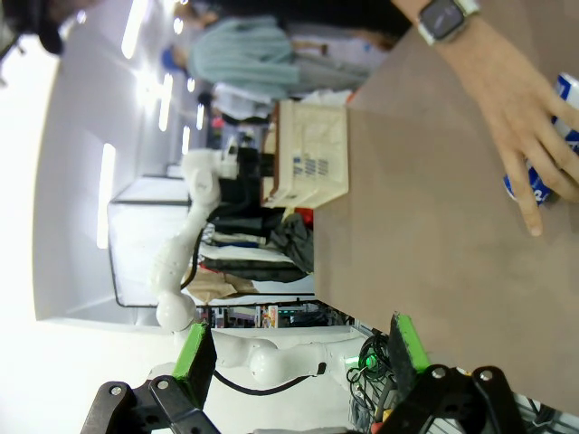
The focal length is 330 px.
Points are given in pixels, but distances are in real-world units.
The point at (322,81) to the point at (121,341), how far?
1.94m
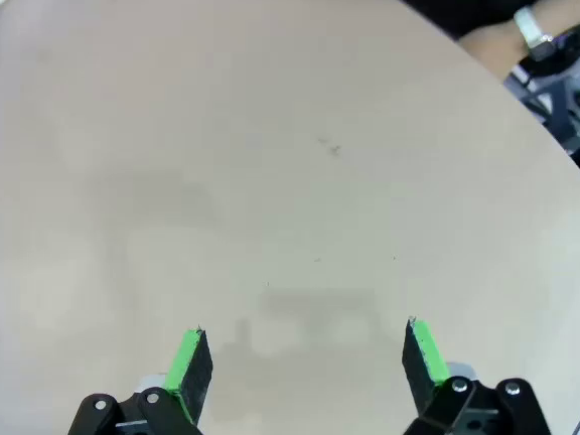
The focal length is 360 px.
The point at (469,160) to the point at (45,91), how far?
0.38m
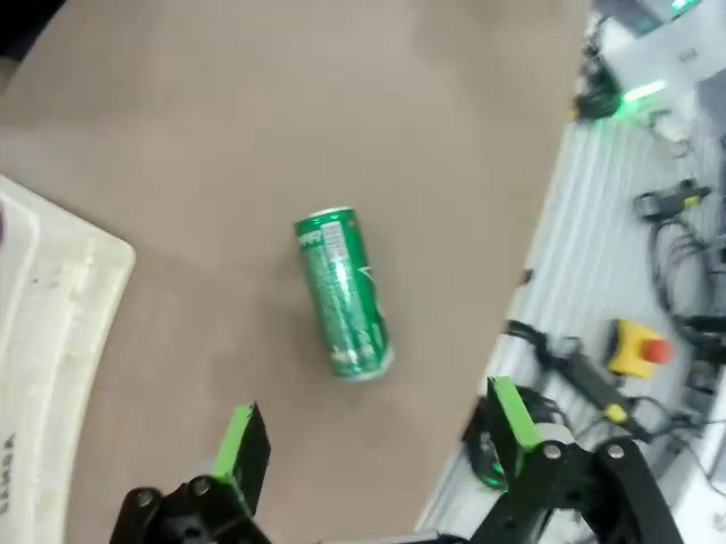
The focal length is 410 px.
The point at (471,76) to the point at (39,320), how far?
0.44m
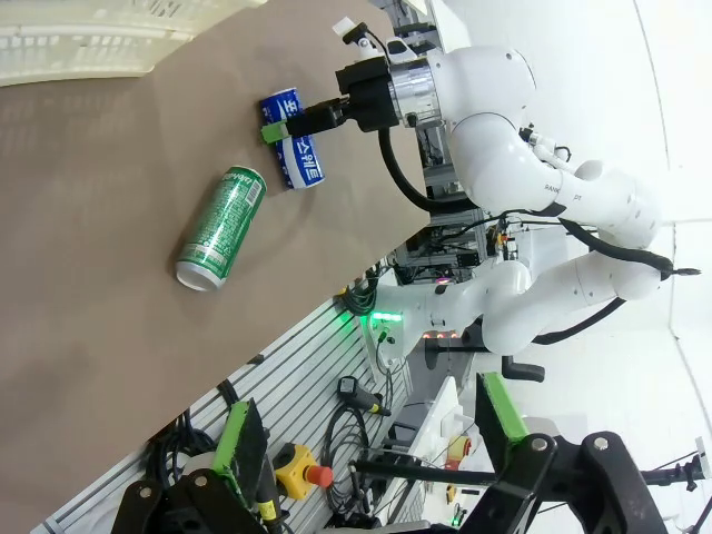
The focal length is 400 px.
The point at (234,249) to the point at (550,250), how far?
2.78m
